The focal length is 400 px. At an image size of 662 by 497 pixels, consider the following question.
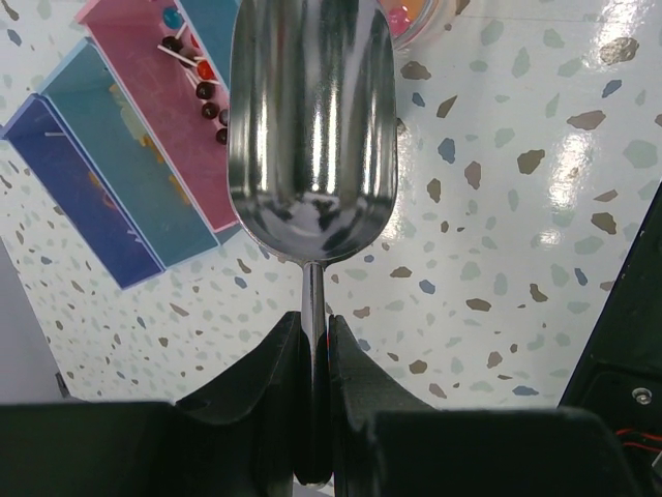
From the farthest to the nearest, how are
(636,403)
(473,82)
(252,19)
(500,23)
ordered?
(636,403), (473,82), (500,23), (252,19)

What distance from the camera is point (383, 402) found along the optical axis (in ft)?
0.25

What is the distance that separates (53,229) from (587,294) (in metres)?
0.58

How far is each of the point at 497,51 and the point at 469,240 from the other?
0.448ft

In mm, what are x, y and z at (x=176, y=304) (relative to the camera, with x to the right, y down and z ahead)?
(-194, 64, 483)

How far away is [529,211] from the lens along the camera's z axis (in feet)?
0.97

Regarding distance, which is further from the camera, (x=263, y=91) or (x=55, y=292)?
(x=55, y=292)

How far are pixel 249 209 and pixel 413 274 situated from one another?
0.24 m

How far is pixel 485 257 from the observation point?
0.32 m

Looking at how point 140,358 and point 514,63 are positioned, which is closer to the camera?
point 514,63

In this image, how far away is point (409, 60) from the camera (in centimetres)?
27.6

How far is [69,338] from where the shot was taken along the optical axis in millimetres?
609

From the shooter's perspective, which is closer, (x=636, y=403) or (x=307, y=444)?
(x=307, y=444)

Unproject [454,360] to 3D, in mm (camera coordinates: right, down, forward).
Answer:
(111, 104, 383)

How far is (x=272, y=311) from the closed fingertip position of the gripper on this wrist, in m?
0.29

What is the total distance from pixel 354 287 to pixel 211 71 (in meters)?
0.22

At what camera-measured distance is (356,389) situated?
0.270ft

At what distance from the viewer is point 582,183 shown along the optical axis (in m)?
0.28

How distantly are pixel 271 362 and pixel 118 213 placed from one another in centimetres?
37.1

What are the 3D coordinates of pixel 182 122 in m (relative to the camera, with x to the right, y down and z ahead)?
(-0.122, -0.102, 0.316)

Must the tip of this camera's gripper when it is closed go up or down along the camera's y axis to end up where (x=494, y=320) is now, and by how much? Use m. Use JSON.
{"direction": "down", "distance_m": 0.035}

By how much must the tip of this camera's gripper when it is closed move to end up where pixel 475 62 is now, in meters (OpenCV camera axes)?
(0.099, -0.149, 0.115)

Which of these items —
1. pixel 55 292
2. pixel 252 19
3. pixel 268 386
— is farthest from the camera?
pixel 55 292

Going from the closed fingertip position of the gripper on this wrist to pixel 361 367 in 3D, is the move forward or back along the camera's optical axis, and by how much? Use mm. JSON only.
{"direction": "back", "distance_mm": 52}

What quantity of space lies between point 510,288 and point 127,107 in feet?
1.18

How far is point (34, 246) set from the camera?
526 millimetres

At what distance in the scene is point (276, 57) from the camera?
0.429 ft
